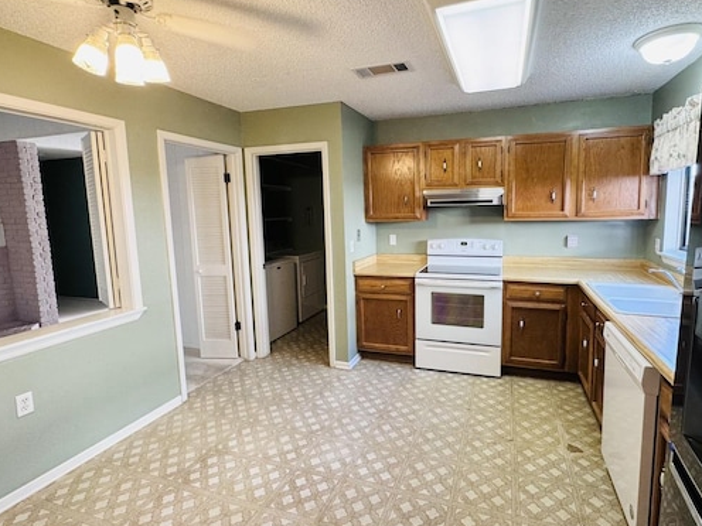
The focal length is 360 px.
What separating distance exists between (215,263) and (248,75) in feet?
6.06

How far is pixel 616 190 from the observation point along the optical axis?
111 inches

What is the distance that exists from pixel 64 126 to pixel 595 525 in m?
3.85

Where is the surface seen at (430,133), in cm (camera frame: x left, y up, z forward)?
(-86, 136, 364)

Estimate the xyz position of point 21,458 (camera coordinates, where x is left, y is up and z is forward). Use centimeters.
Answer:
(174, -104, 218)

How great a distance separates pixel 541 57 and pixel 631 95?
4.71 feet

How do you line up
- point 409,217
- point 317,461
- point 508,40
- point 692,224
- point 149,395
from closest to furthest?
point 692,224, point 508,40, point 317,461, point 149,395, point 409,217

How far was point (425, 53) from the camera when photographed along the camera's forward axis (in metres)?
2.11

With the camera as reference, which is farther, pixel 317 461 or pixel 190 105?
pixel 190 105

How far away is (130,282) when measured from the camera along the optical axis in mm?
2658

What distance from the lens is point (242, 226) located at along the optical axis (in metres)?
3.58

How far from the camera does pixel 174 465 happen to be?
7.63 feet

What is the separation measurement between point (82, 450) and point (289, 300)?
8.14 ft

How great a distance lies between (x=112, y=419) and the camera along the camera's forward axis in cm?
260

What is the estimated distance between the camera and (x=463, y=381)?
3084 mm

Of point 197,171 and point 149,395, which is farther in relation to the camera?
point 197,171

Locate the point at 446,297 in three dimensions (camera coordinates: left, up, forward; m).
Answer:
(-0.88, -0.31, 3.17)

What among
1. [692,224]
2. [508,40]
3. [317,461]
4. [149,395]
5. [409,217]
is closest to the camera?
[692,224]

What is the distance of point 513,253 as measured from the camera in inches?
137

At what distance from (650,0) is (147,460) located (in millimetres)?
3699

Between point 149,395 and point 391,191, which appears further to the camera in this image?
point 391,191

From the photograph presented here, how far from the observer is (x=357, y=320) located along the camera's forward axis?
3.60 metres

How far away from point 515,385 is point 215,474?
229cm
